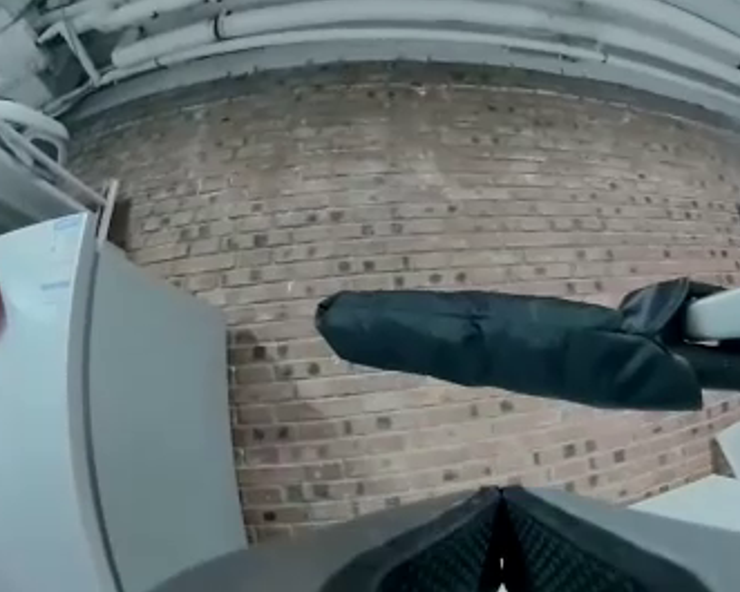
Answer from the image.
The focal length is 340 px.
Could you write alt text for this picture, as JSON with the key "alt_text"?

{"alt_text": "Wide-angle view from a gripper camera of a long, dark, fabric-covered object in front of a brick wall, with a tall white cabinet-like object on the left and pale pipes overhead."}

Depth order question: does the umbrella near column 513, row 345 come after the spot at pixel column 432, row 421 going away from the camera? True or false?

false

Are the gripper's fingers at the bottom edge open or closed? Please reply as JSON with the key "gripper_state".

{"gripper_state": "closed"}

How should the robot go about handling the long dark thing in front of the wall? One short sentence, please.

Grip it gently around the middle, since its soft covering could shift or slip.

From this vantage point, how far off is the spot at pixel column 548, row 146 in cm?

approx. 116 centimeters

